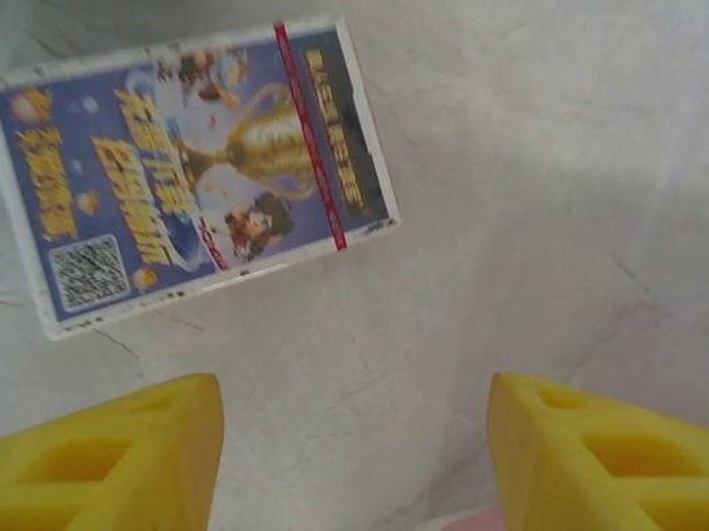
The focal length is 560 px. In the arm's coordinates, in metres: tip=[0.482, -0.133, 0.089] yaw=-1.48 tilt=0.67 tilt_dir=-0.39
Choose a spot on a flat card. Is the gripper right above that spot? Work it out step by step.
Flat card: pixel (181, 179)
Where the gripper would land: (272, 351)
Error right in the picture ≈ -0.027 m
Error up in the picture ≈ 0.044 m
Picture right, in the arm's axes = (cos(yaw), sin(yaw)) = (cos(-1.48), sin(-1.48)) = (0.091, -0.996)
Picture up, in the arm's axes = (-sin(yaw), cos(yaw)) = (0.996, 0.091)
Move = error right · picture right + error up · picture up = -0.027 · (0.091, -0.996) + 0.044 · (0.996, 0.091) = (0.041, 0.031) m
New position = tip + move = (0.482, -0.133) + (0.041, 0.031) = (0.523, -0.102) m
Distance to move = √(0.041² + 0.031²) = 0.051 m
Lined up (within 0.02 m)? 0.051 ≥ 0.02, so no
